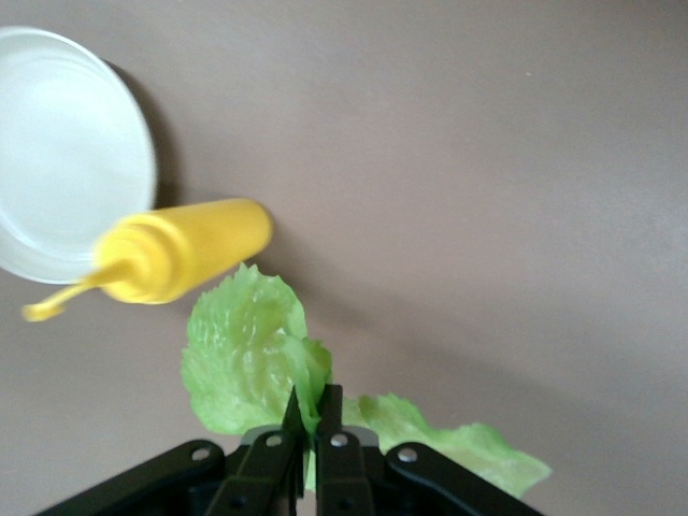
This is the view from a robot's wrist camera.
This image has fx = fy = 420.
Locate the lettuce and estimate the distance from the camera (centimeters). (x=253, y=355), 17.1 centimeters
